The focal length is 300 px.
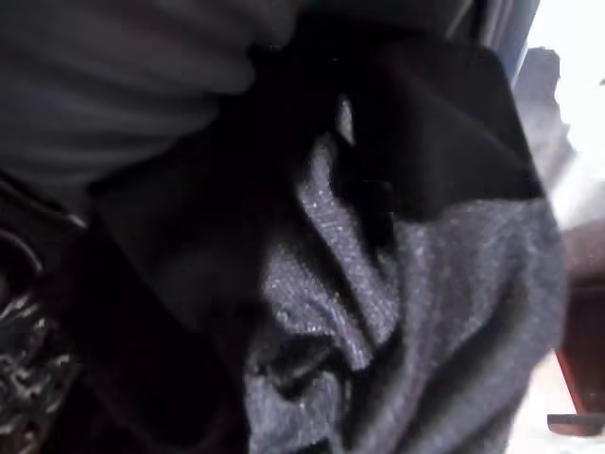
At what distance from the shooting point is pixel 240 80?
0.240ft

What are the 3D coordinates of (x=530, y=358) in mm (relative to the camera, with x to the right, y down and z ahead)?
(53, 26, 65)

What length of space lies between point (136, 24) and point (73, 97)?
21 mm

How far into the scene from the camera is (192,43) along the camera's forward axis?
2.52 inches

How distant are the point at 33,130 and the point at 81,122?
0.01m

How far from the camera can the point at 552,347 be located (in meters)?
0.07

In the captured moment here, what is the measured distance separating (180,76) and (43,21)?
0.03 metres

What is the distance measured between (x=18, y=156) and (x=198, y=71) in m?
0.05

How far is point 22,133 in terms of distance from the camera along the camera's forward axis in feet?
0.22

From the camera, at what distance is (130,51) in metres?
0.06

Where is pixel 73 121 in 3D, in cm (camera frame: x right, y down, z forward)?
(-4.8, -2.7, 6.7)

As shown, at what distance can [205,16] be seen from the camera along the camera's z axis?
6.1cm

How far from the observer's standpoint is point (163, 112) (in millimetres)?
72

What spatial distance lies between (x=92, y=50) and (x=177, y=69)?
16 millimetres

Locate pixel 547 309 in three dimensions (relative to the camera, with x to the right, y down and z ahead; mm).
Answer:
(57, 15, 65)

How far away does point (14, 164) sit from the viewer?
0.07 metres

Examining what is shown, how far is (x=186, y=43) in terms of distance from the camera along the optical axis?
64 millimetres
